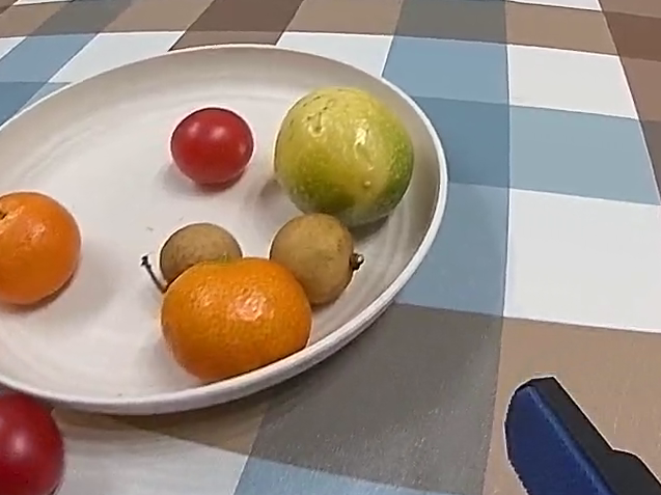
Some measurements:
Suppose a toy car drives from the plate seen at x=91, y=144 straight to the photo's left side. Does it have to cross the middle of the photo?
no
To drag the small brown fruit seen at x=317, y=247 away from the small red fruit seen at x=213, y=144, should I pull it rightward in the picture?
yes
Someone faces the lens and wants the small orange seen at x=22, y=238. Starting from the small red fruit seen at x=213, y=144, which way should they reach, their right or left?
right
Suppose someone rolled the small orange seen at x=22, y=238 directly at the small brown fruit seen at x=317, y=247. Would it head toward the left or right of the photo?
right
